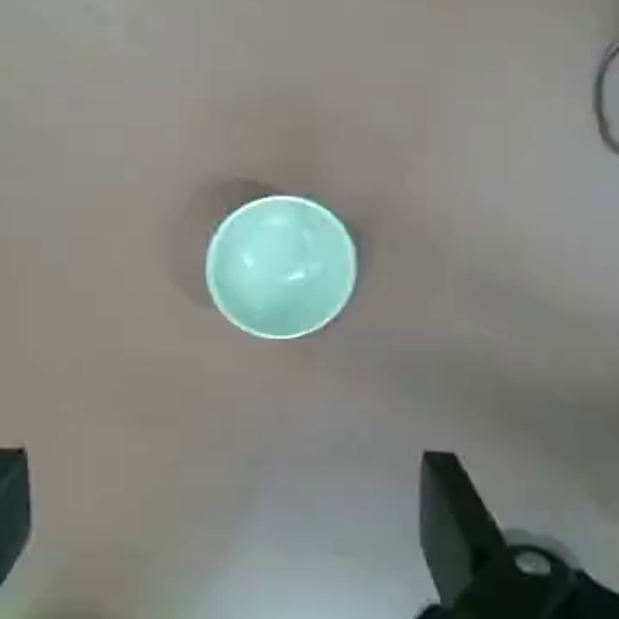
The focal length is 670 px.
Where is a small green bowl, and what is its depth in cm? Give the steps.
Position in the image: (281, 269)
Edge pixels: (205, 267), (358, 267)
Apparent size = 358 - 205 = 153 px
Physical size: about 12.7 cm
Distance from the camera = focal length * physical size / apparent size = 670 * 12.7 / 153 = 55.6 cm
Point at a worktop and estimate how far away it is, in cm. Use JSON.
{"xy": [54, 81], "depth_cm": 55.5}
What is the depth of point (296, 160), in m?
0.58
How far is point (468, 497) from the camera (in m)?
0.12
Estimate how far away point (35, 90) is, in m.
0.56
